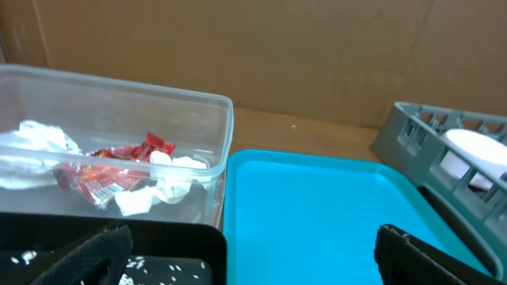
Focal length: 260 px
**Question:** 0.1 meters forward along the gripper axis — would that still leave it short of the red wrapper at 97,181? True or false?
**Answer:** True

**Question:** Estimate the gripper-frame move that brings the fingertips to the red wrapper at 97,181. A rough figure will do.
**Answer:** Left by 18 centimeters, down by 10 centimeters and forward by 17 centimeters

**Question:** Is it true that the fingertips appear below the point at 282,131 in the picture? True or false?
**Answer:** True

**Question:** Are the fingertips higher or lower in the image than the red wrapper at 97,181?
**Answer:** Lower

